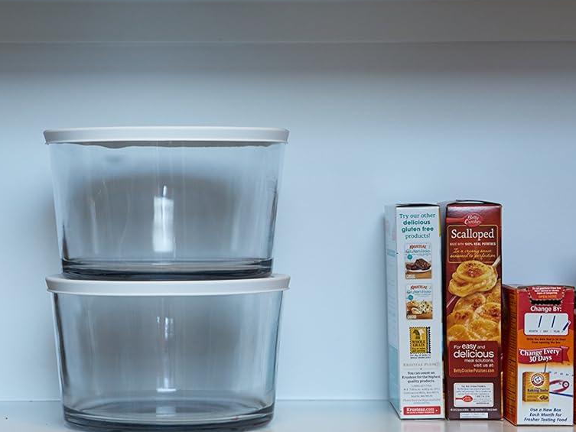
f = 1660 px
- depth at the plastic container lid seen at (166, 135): 1.40 m
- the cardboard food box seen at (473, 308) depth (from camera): 1.48 m
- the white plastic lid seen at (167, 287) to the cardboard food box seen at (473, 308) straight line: 0.28 m
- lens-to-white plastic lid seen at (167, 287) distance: 1.39 m
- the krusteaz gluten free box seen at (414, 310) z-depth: 1.49 m
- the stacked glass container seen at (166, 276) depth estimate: 1.42 m
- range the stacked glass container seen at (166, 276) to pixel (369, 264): 0.28 m
